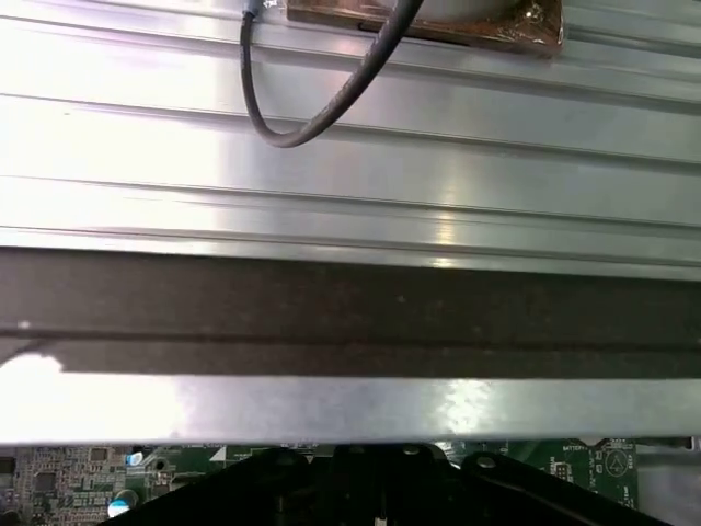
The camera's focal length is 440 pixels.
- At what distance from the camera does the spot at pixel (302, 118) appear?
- 23.6 cm
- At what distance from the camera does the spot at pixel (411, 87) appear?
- 24.8 cm
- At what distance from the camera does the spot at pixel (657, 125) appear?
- 27.3 cm
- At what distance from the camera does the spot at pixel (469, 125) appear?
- 25.2 cm
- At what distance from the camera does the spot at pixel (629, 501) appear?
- 21.2 cm
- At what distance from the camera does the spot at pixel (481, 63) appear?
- 25.6 cm
